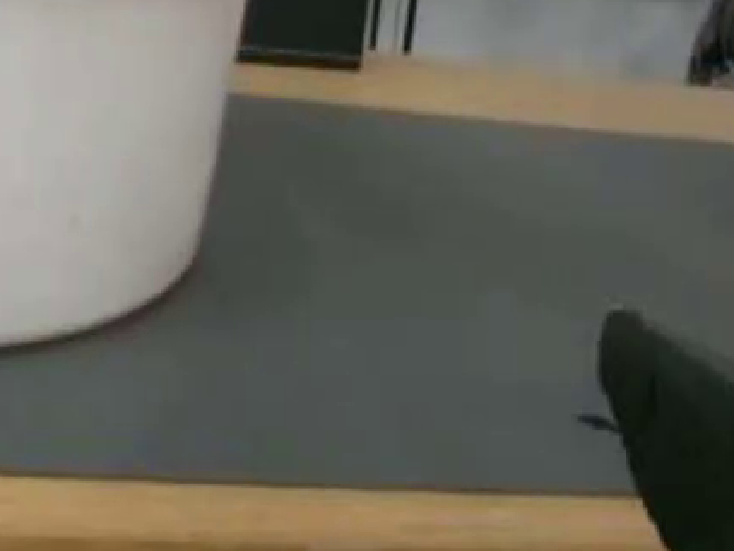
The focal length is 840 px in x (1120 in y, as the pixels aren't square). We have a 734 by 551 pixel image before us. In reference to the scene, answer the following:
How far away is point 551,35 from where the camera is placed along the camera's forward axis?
3361mm

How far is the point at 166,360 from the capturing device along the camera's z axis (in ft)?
0.860

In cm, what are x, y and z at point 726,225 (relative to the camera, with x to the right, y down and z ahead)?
(19.0, -1.9, 48.9)

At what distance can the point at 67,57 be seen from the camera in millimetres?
215

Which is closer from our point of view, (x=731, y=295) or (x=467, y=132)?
(x=731, y=295)

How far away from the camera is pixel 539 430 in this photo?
27.0 centimetres

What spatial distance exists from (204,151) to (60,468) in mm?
104

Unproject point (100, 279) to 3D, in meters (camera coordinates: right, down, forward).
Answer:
(-0.084, 0.001, 0.254)

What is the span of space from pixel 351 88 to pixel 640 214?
256 mm

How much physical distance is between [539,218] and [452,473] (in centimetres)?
22.1

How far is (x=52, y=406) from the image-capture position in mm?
230

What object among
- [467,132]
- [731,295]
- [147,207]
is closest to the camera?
[147,207]

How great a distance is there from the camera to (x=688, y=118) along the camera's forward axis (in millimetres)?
785

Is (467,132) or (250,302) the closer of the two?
(250,302)

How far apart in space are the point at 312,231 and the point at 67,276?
0.151 metres

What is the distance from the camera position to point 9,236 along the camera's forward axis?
0.744ft

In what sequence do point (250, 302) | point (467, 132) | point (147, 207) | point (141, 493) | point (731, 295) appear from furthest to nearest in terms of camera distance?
1. point (467, 132)
2. point (731, 295)
3. point (250, 302)
4. point (147, 207)
5. point (141, 493)

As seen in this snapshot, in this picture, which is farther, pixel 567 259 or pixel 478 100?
pixel 478 100

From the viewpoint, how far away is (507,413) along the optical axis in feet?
0.902

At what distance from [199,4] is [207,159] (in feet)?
0.174

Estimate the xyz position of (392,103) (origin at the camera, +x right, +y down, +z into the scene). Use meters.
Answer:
(0.016, -0.094, 0.630)

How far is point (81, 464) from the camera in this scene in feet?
0.698
